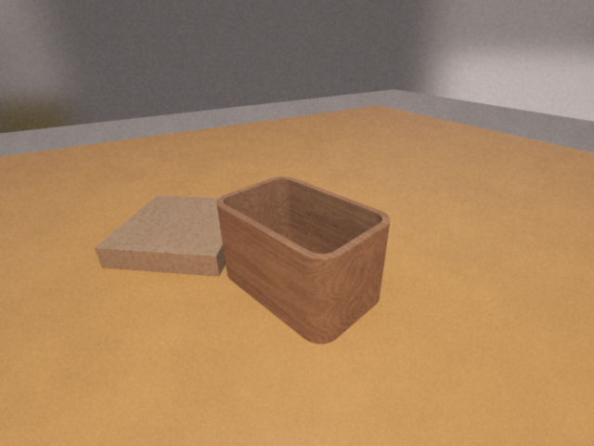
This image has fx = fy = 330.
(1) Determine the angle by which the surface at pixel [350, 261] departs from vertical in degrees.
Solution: 0
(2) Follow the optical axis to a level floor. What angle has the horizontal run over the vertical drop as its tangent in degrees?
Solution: 61
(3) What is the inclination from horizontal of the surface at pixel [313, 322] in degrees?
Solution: 90
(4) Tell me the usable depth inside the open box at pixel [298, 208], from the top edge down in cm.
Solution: 7
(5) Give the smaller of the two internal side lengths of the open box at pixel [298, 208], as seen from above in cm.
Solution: 8
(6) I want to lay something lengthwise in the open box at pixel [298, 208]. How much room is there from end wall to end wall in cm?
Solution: 12
